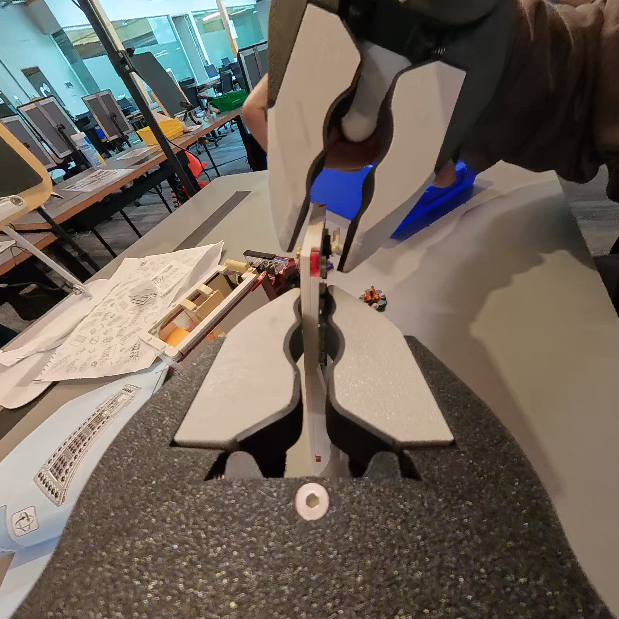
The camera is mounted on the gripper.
Along the camera's viewing axis, pixel (x=5, y=65) is 485.3 centimeters out.
The grey table at pixel (x=485, y=339) appears at a camera distance of 25.0 centimeters.
In the real scene, pixel (x=224, y=170) and the cream plate assembly at pixel (x=311, y=321) are separated by 441.3 centimeters, point to point.
The cream plate assembly at pixel (x=311, y=321) is at a depth of 11.0 centimeters.
Pixel (x=616, y=590) is at a depth of 13.6 centimeters.
